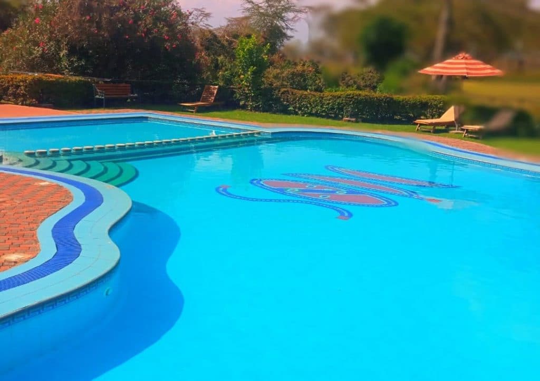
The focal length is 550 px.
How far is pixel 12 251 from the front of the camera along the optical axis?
4.88 meters

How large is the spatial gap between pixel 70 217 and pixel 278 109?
1432 centimetres

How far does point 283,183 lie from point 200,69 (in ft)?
40.0

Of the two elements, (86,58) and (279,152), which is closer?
(279,152)

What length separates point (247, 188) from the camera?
9.86 m

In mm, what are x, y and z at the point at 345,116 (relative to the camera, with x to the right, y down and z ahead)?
(2255, -2200, 16266)

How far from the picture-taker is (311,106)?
61.2ft

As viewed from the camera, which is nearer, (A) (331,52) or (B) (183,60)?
(A) (331,52)

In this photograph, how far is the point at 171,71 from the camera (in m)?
20.9

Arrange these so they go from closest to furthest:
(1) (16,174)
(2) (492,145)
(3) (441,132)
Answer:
(2) (492,145), (3) (441,132), (1) (16,174)

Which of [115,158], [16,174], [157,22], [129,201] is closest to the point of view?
[129,201]

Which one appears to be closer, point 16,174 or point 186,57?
point 16,174

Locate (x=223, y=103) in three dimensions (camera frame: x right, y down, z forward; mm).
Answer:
(-1785, -3328, 20875)

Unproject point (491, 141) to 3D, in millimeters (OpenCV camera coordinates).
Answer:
(290, -64, 715)

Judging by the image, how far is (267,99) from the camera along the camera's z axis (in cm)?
1989

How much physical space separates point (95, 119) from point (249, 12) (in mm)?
14868

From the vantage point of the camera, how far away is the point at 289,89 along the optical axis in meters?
17.9

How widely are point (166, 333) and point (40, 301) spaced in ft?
3.87

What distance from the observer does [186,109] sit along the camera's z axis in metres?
19.6

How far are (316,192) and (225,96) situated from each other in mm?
12005

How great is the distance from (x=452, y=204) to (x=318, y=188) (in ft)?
7.73

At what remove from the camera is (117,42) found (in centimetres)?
1945

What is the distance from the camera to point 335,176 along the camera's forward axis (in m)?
11.1
